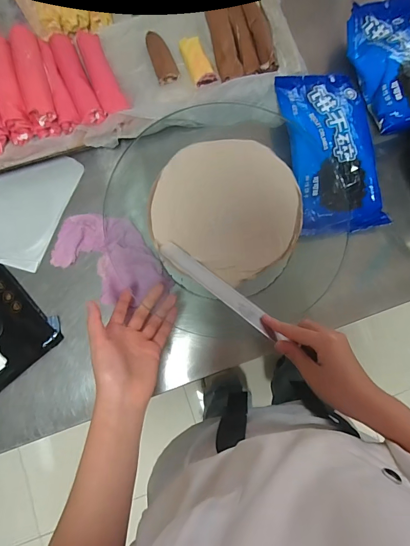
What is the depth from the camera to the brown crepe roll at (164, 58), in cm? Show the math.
Edges: (150, 30), (171, 82)
Real size across the view ≈ 9.0 cm
Size in the image = √((171 − 150)² + (82 − 30)²) = 56 px
Focal length ≈ 350 px
Distance from the camera = focal length × real size ÷ size in the image = 350 × 9.0 ÷ 56 = 56.2 cm
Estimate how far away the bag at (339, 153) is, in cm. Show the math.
Edges: (317, 74), (348, 231)
Real size across the view ≈ 24.8 cm
Size in the image = √((348 − 317)² + (231 − 74)²) = 160 px
Distance from the camera = focal length × real size ÷ size in the image = 350 × 24.8 ÷ 160 = 54.2 cm
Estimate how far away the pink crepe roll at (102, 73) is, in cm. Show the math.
Edges: (81, 31), (118, 112)
Real size across the view ≈ 14.1 cm
Size in the image = √((118 − 81)² + (112 − 31)²) = 89 px
Distance from the camera = focal length × real size ÷ size in the image = 350 × 14.1 ÷ 89 = 55.4 cm
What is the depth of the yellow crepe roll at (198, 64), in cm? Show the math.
Edges: (184, 38), (207, 84)
Real size across the view ≈ 8.4 cm
Size in the image = √((207 − 184)² + (84 − 38)²) = 51 px
Distance from the camera = focal length × real size ÷ size in the image = 350 × 8.4 ÷ 51 = 57.6 cm
